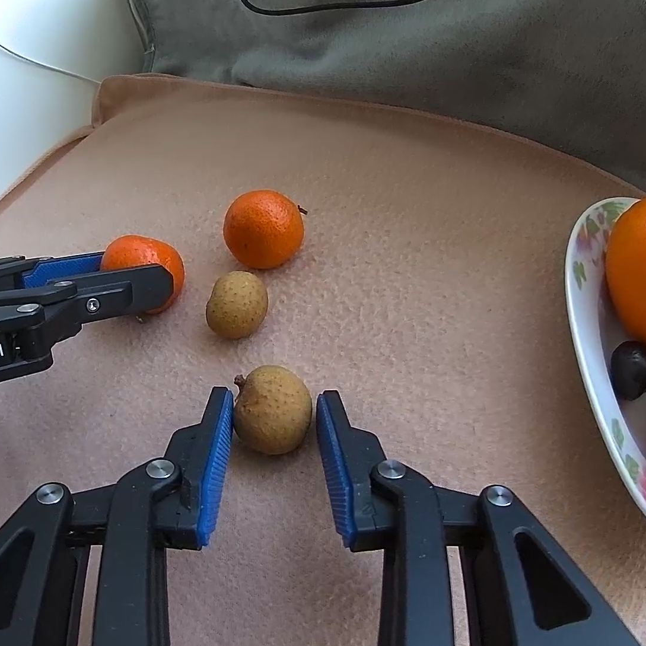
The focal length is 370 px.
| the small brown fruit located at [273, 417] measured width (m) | 0.025 |
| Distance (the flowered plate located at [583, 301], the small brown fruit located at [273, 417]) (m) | 0.125 |
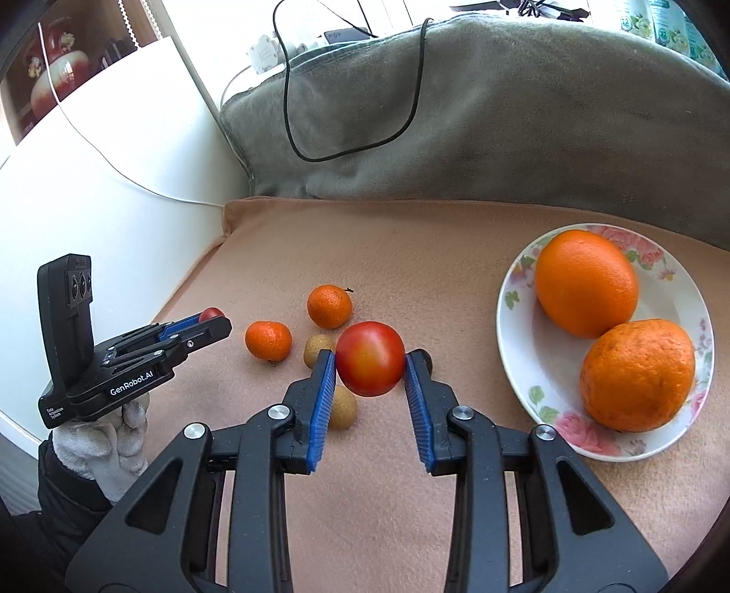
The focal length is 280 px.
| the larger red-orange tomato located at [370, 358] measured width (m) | 0.028 |
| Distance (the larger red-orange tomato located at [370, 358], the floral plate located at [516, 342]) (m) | 0.098 |
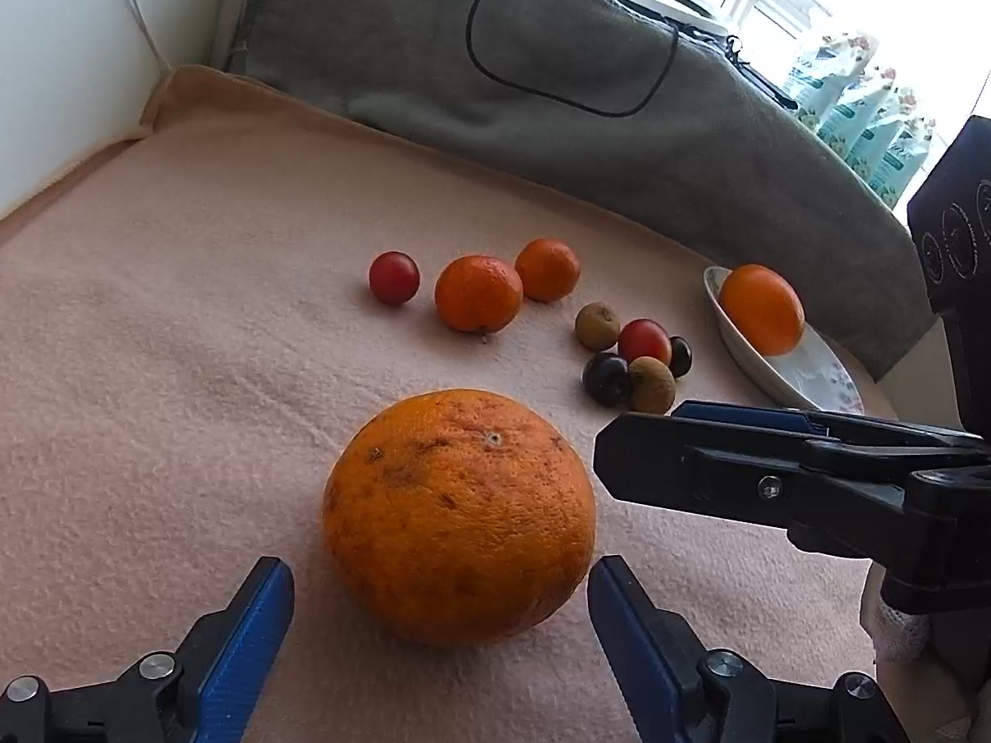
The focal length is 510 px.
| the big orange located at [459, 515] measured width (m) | 0.065 |
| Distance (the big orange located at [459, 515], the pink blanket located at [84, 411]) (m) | 0.128 |
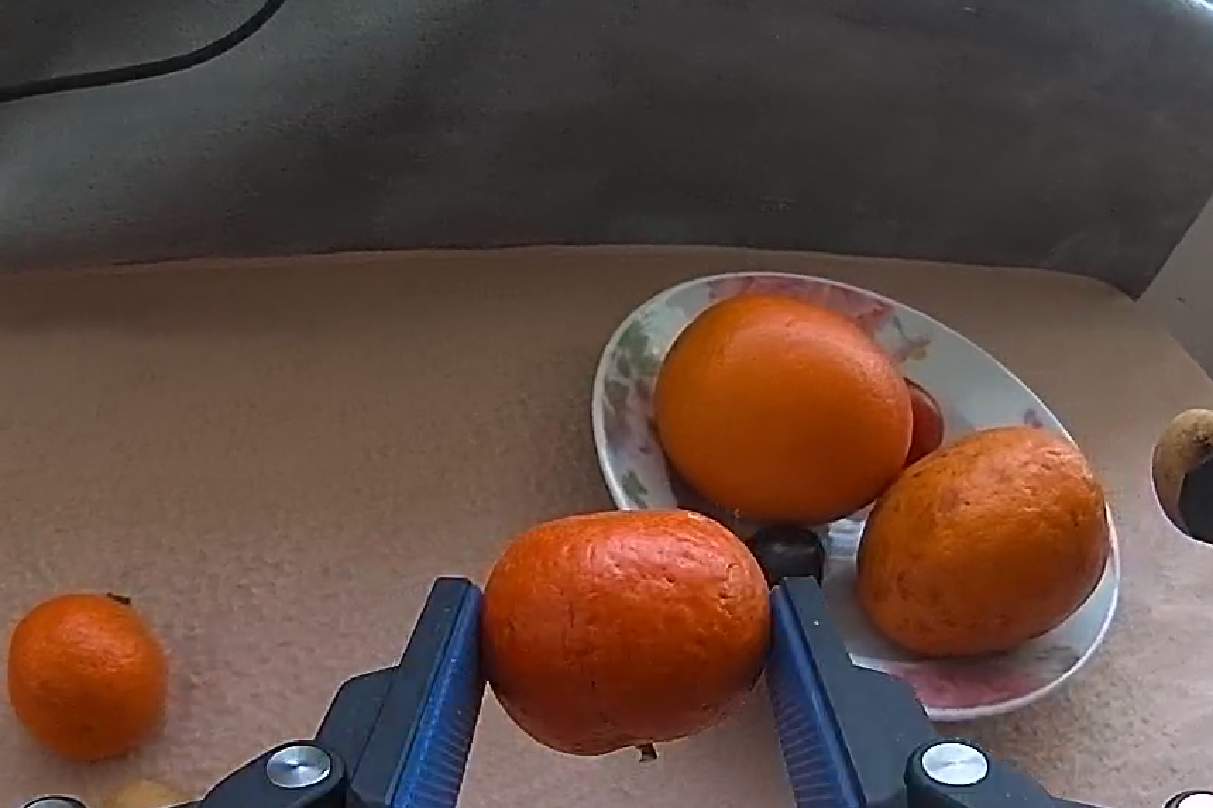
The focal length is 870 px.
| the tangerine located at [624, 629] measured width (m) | 0.038 |
